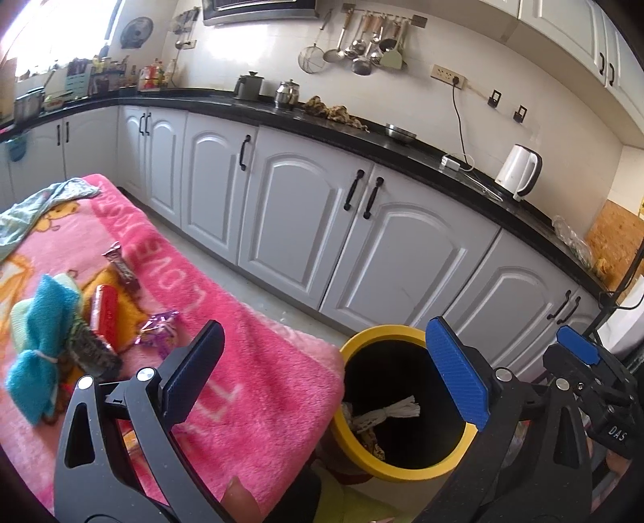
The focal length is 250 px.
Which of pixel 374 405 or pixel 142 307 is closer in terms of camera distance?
pixel 142 307

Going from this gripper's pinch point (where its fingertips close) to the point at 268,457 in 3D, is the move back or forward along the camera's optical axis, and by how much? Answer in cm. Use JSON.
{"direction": "forward", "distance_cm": 2.8}

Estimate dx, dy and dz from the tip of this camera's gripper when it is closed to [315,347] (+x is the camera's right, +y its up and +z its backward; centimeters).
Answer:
(-0.7, -7.6, -15.3)

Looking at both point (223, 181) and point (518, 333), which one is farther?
point (223, 181)

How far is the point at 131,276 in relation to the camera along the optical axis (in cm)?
25.4

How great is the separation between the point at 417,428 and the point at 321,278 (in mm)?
589

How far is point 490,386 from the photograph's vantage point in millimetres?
60

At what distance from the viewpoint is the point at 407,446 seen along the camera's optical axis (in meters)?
0.38

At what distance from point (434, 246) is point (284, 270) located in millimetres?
542

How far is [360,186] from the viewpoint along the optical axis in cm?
66.6

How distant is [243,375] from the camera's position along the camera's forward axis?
218 mm

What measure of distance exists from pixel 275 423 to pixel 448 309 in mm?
692

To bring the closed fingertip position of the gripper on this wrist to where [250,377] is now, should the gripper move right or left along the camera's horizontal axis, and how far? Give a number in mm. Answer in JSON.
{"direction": "left", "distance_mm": 70}

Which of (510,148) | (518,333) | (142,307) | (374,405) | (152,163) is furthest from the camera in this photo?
(152,163)

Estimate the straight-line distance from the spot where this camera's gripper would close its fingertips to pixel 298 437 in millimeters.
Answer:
146

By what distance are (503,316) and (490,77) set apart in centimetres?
103.5

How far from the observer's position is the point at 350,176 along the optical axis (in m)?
0.67

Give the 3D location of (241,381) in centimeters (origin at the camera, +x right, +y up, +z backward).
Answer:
(-8.0, -12.4, -21.4)

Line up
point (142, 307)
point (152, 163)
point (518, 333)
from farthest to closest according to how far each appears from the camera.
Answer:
point (152, 163), point (518, 333), point (142, 307)

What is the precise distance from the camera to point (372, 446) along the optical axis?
0.42 m

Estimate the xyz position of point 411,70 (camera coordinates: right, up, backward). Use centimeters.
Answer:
(41.7, 86.4, -85.9)

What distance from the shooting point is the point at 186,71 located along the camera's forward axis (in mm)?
1289

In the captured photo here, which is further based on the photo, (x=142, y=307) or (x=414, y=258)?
(x=414, y=258)

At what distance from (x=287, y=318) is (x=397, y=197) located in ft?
2.15

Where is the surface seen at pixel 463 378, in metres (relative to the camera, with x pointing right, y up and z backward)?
(0.052, -0.045, -0.071)

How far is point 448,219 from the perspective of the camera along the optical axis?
0.60 metres

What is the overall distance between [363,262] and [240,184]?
0.51 meters
